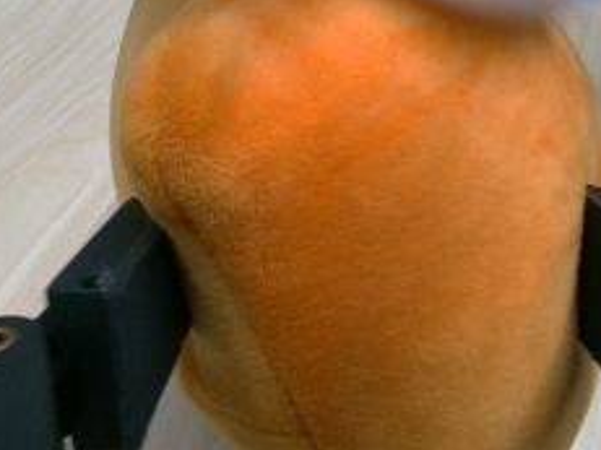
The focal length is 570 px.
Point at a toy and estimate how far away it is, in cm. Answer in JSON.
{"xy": [362, 209], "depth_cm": 6.8}
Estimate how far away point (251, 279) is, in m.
0.070
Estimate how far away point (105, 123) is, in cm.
22.0
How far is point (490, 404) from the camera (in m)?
0.076
